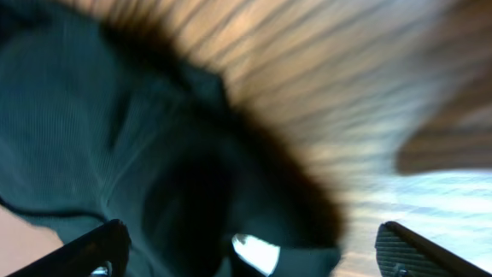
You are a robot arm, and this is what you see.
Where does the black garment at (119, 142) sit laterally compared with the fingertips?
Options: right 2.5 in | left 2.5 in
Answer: left 2.5 in
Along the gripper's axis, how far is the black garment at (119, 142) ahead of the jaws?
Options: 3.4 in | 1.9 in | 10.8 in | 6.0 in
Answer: 1.9 in
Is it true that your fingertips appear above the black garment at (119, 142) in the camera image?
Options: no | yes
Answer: no
